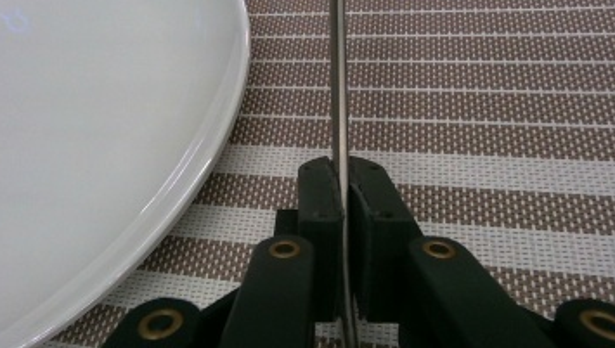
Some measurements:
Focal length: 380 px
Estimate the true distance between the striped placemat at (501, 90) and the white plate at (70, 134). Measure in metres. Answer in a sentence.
The distance from the striped placemat at (501, 90) to the white plate at (70, 134) is 0.154 m.

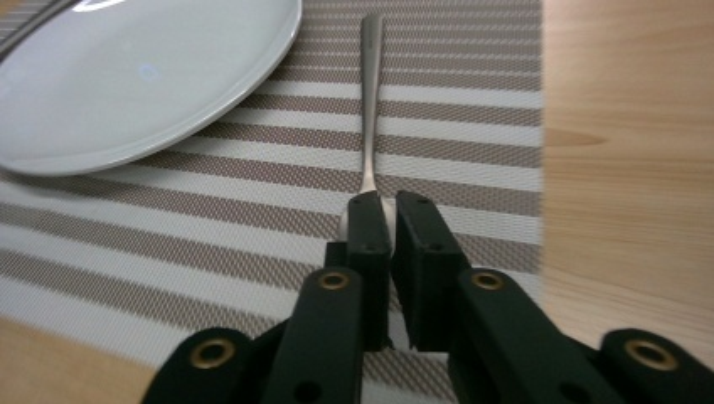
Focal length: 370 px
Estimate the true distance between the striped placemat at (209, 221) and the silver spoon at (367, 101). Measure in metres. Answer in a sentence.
The distance from the striped placemat at (209, 221) to the silver spoon at (367, 101) is 0.091 m.

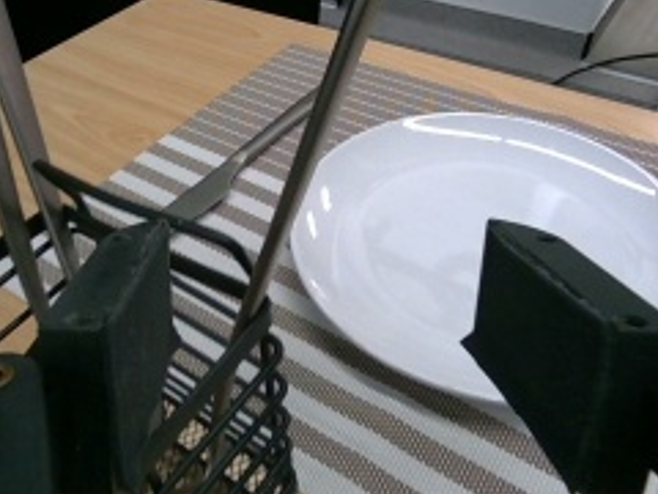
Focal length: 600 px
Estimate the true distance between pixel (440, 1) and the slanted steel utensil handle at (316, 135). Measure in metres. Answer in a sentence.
The distance from pixel (440, 1) to the slanted steel utensil handle at (316, 135) is 1.879 m.

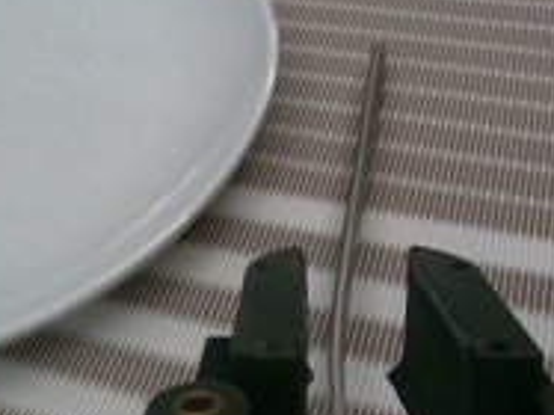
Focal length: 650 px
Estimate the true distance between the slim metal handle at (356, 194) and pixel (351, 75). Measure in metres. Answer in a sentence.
The distance from the slim metal handle at (356, 194) to pixel (351, 75) is 0.053 m.

